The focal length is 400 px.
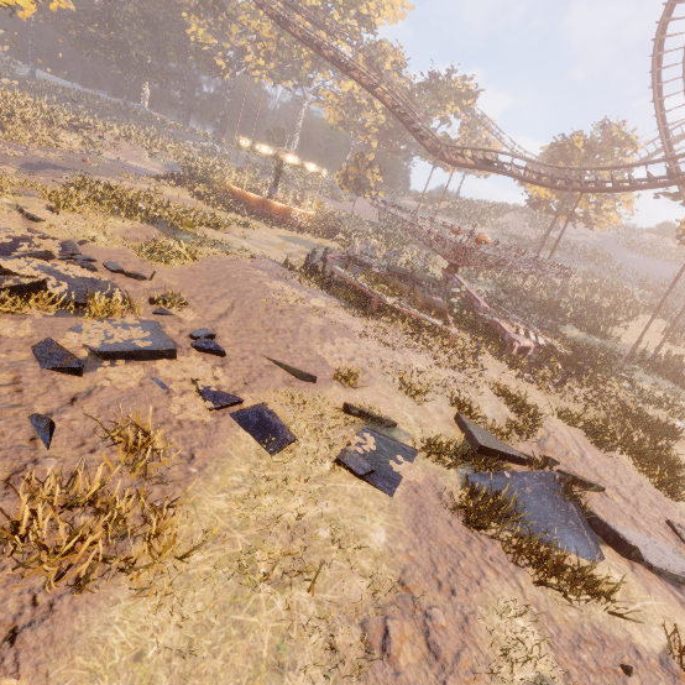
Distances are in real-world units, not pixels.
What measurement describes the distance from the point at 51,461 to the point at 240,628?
3.03 meters

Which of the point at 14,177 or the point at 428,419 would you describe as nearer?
the point at 428,419

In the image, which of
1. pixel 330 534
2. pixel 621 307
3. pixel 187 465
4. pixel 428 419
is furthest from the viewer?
pixel 621 307

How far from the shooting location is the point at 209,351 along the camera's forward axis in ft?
28.3

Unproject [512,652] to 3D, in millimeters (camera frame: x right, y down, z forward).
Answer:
(1991, 3606, 4729)

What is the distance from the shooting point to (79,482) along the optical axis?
190 inches

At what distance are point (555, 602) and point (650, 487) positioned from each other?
6.41 metres

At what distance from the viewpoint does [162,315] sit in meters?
9.60

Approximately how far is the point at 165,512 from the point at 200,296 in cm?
806

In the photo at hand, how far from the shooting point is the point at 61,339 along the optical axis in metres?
7.28

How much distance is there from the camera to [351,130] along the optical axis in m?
69.8

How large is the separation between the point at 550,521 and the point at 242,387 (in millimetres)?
6150

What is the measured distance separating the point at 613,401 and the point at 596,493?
7.70 m

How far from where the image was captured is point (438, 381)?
36.3 feet

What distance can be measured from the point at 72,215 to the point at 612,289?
1927 inches

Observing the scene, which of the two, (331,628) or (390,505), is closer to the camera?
(331,628)

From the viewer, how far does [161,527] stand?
4354 millimetres

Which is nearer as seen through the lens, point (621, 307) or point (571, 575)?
point (571, 575)

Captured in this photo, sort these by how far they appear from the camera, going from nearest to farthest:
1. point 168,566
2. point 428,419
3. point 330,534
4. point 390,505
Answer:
point 168,566, point 330,534, point 390,505, point 428,419

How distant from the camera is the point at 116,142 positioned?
1595 inches

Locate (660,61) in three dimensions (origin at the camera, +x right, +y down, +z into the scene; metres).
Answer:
(20.58, -18.20, 24.46)

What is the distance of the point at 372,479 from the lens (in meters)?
6.60

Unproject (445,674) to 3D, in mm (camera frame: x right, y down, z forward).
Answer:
(1071, 3418, 4204)
